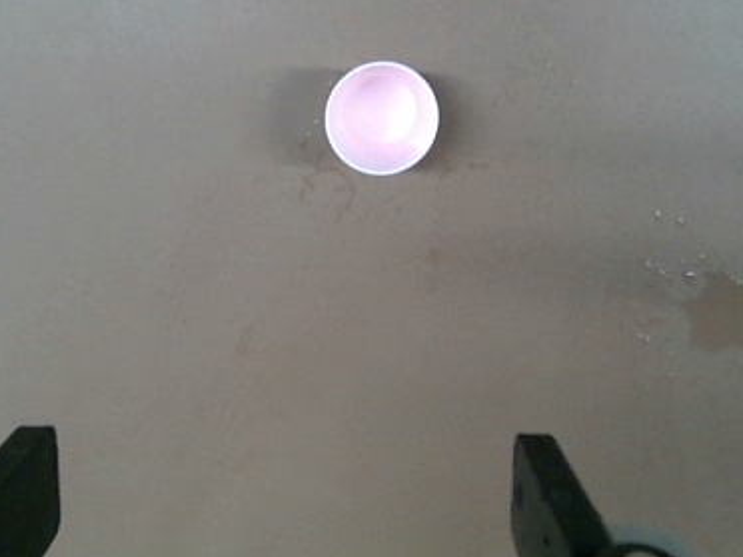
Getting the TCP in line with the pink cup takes 4.3 cm right and 8.0 cm up.
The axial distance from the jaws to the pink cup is 42.8 cm.
